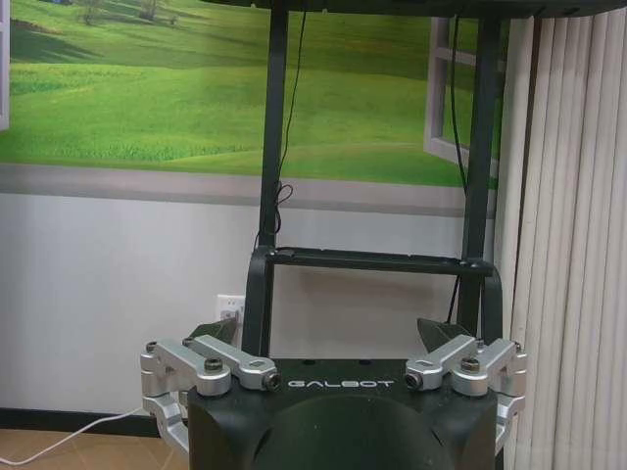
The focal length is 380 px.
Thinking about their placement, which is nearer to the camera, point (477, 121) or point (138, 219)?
point (477, 121)

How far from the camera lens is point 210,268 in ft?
3.583

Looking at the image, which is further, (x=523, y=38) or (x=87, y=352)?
(x=87, y=352)

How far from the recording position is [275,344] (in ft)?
3.631

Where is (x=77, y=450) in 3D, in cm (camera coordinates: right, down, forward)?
(-62.7, 57.8, 102.6)

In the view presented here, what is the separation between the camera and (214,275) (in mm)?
1093

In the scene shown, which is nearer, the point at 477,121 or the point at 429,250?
the point at 477,121

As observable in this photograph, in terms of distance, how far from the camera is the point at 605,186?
93.6 cm

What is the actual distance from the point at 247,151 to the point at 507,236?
28.69 inches

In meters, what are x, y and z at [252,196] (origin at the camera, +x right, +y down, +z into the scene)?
(-0.161, -0.118, 1.081)

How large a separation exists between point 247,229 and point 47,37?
0.768 m

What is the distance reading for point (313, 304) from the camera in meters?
1.098

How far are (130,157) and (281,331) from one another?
0.655 m

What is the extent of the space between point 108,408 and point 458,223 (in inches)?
45.42

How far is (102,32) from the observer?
3.452 ft

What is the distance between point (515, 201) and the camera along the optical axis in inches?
38.02

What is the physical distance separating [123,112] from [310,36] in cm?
56.1

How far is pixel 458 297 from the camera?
1052 millimetres

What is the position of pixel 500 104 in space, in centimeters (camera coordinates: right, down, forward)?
(53.0, -37.2, 105.3)

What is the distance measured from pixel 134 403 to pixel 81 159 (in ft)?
2.355

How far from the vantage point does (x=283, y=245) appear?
1.097m
